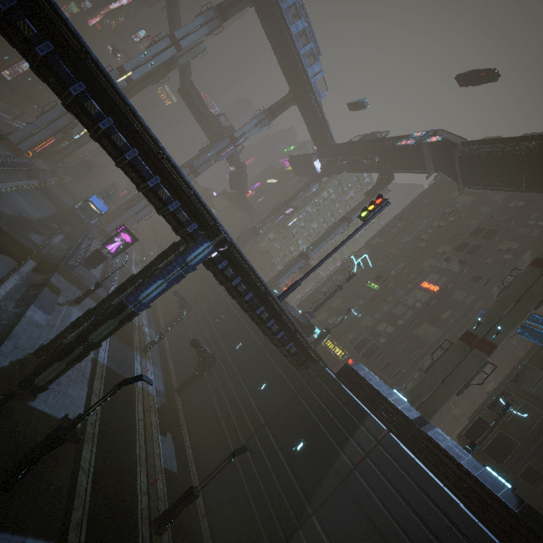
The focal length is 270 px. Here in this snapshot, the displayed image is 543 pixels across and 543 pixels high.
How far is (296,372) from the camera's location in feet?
70.0

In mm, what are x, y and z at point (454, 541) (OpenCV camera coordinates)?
(7645, 11298, 11352)

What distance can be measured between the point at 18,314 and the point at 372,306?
3499 cm

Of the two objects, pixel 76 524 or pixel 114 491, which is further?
pixel 114 491

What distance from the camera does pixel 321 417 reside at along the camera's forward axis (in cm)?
1781

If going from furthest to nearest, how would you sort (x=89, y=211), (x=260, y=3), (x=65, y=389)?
1. (x=260, y=3)
2. (x=89, y=211)
3. (x=65, y=389)

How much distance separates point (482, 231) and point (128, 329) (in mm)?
43240

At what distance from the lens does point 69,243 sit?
32.2 metres

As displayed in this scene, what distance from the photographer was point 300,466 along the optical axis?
54.3 feet

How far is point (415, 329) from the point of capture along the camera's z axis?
31.1 metres

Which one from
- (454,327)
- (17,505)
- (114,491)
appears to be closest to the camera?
(17,505)

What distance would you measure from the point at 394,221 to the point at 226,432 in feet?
129

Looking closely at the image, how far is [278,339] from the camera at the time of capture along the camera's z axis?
18969 mm

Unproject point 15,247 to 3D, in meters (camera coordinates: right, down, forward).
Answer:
(-21.76, -2.06, 23.09)

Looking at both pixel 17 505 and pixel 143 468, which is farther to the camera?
pixel 143 468

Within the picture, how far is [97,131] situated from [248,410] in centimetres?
1999

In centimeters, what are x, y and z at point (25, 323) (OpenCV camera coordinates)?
(-1448, 306, 1595)

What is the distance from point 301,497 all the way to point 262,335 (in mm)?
13110

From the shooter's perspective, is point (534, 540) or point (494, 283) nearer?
point (534, 540)

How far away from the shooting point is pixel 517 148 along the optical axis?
24922 millimetres

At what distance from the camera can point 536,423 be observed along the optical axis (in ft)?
64.4

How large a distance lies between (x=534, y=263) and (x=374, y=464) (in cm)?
2102

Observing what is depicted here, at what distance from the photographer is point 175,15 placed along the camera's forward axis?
1919 inches
